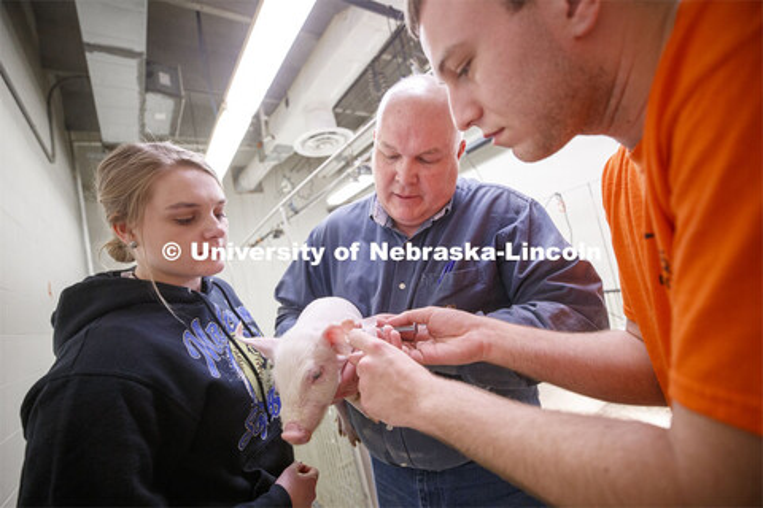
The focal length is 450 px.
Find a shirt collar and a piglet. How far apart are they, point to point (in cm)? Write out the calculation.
Shirt collar: at (390, 221), depth ≈ 91.9 cm
Piglet: at (312, 365), depth ≈ 71.2 cm
Difference across the image ≈ 27.6 cm
Depth difference = 91.9 - 71.2 = 20.7 cm
Straight-line distance = √(difference across the image² + depth difference²) = √(27.6² + 20.7²) = 34.5 cm
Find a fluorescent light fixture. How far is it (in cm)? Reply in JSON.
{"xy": [348, 189], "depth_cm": 294.9}
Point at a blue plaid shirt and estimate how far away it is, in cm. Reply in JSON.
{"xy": [447, 288], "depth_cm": 82.7}
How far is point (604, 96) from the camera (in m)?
0.51
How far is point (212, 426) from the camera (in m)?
0.66
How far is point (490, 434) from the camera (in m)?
0.49
